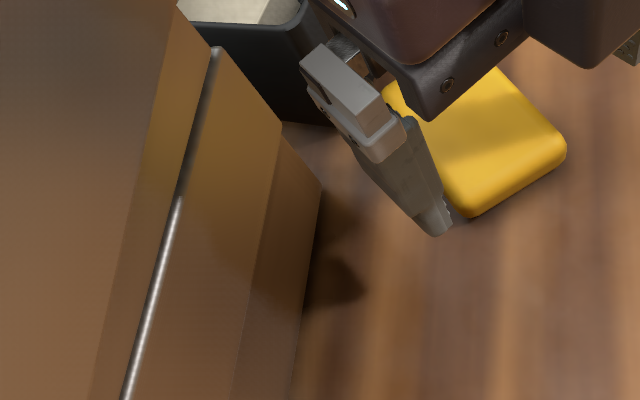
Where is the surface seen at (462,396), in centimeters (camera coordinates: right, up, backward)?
(6.3, -8.6, -24.6)

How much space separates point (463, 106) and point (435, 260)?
0.078 meters

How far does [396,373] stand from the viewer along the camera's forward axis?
10.26 inches

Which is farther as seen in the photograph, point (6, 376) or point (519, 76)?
point (519, 76)

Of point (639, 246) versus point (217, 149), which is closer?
point (217, 149)

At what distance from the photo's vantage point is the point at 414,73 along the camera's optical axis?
0.131 m

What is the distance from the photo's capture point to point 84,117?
0.341 feet

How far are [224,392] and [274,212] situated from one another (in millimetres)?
83

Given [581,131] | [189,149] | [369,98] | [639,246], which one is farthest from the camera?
[581,131]

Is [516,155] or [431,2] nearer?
[431,2]

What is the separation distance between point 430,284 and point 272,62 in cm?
13.5

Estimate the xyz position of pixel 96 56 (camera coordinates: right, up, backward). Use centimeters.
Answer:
(-4.3, 2.8, -10.9)

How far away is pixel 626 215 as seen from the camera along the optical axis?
25.3 centimetres

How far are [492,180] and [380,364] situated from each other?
0.101m

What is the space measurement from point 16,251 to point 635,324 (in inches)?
9.26

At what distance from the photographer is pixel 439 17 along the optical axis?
119mm

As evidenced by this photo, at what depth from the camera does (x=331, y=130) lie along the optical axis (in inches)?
13.08

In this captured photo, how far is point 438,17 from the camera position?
0.119 m

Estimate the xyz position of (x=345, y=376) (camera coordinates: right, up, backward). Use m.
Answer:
(0.012, -0.084, -0.269)

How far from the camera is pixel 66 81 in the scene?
101 millimetres

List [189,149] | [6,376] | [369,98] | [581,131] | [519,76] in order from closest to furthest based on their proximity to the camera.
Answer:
[6,376]
[369,98]
[189,149]
[581,131]
[519,76]

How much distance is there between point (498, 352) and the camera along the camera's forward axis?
24.9 centimetres

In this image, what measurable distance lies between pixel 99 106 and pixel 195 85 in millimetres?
100
